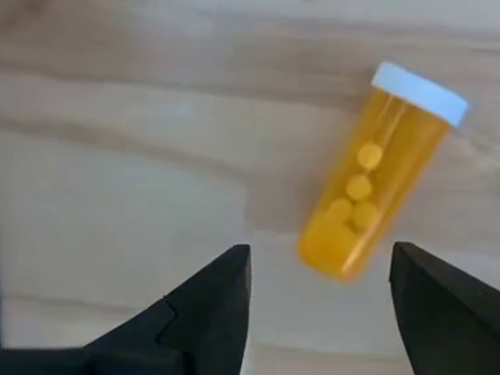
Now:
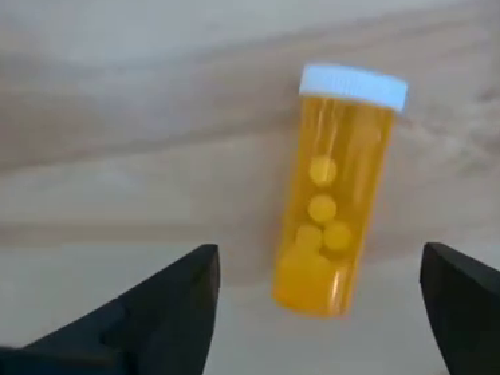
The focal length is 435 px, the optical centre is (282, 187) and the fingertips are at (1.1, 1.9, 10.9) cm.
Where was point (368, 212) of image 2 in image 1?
[399, 202]
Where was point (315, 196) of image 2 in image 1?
[356, 176]
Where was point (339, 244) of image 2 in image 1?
[365, 221]
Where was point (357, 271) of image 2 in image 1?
[374, 247]
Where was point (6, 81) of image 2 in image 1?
[113, 0]
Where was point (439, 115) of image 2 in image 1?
[486, 135]
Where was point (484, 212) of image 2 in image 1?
[498, 227]
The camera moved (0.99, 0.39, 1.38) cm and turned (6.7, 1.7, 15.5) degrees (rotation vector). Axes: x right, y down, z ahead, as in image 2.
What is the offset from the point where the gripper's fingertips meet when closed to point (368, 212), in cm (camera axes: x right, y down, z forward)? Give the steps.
In image 1: (399, 202)
Lens distortion: small
With the camera's turn undone = (399, 202) rotated by (-6.7, -1.7, -15.5) degrees = (393, 222)
Disparity in x = 393 - 368 = 25 px
Pixels from centre = 393 - 282 = 111 px
Depth = (focal length * move right - pixels from centre * move ahead) / disparity = (435 * 0.99 - 111 * 1.38) / 25 = (430.65 - 153.18) / 25 = 277.47 / 25 = 11.1 cm
Right of the camera = (x - centre x) * depth / focal length = (368 - 282) * 11.1 / 435 = 2.2 cm
Down from the camera = (y - centre y) * depth / focal length = (212 - 187) * 11.1 / 435 = 0.6 cm
Offset = (right, down, depth) - fingertips = (2.2, 0.6, 11.1) - (1.1, 1.9, 10.9) = (1.1, -1.3, 0.2) cm
Is that point where the fingertips would close? maybe
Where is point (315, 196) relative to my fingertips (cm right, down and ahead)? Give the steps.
In image 1: (356, 176)
Lens distortion: small
With the camera's turn undone = (356, 176) rotated by (-6.7, -1.7, -15.5) degrees = (344, 209)
Disparity in x = 344 - 315 = 29 px
Pixels from centre = 344 - 282 = 62 px
Depth = (focal length * move right - pixels from centre * move ahead) / disparity = (435 * 0.99 - 62 * 1.38) / 29 = (430.65 - 85.56) / 29 = 345.09 / 29 = 11.9 cm
Right of the camera = (x - centre x) * depth / focal length = (315 - 282) * 11.9 / 435 = 0.9 cm
Down from the camera = (y - centre y) * depth / focal length = (196 - 187) * 11.9 / 435 = 0.2 cm
Offset = (right, down, depth) - fingertips = (0.9, 0.2, 11.9) - (1.1, 1.9, 10.9) = (-0.2, -1.7, 1.0) cm
Is that point where the fingertips would close? maybe
